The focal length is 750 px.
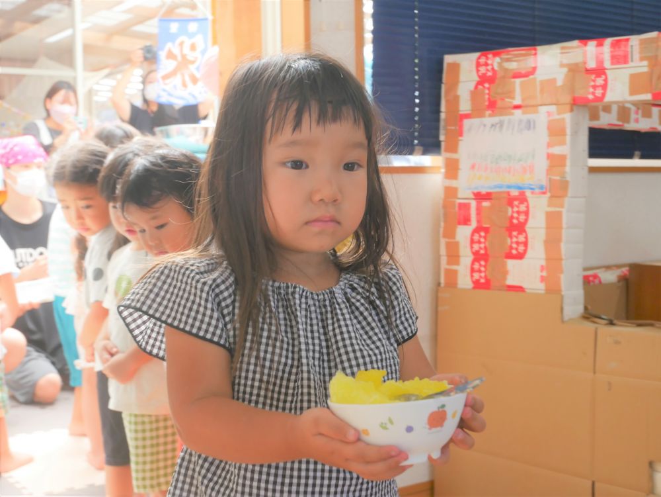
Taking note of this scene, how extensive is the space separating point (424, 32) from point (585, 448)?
1.40m

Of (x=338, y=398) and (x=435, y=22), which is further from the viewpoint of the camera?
(x=435, y=22)

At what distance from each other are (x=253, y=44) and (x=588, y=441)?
5.09 feet

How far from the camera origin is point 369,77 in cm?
238

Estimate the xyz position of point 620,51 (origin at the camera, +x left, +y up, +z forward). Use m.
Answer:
(-0.80, 0.54, 2.06)

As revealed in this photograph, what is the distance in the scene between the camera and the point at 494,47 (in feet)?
8.76

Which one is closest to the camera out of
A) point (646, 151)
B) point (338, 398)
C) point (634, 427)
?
point (338, 398)

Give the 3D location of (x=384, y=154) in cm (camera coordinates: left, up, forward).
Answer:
(-10, 17, 139)

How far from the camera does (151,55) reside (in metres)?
2.55

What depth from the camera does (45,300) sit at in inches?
96.3

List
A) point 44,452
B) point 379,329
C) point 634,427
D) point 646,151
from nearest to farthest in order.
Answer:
point 379,329, point 634,427, point 44,452, point 646,151

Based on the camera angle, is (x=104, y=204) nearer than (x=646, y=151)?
Yes

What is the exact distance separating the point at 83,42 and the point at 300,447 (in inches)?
78.4

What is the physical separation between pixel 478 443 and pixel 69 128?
1662 mm

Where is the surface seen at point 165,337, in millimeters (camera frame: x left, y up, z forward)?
(227, -123, 1029)

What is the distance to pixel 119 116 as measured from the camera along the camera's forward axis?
2516 millimetres

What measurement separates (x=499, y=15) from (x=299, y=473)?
209cm

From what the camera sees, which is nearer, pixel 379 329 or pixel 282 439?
pixel 282 439

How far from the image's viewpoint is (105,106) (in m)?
2.51

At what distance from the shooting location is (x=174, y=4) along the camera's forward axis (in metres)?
2.54

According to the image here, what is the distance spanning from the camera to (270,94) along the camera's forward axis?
1.06 m

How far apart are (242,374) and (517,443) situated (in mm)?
1513

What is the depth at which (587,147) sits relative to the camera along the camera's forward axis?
2.21 metres
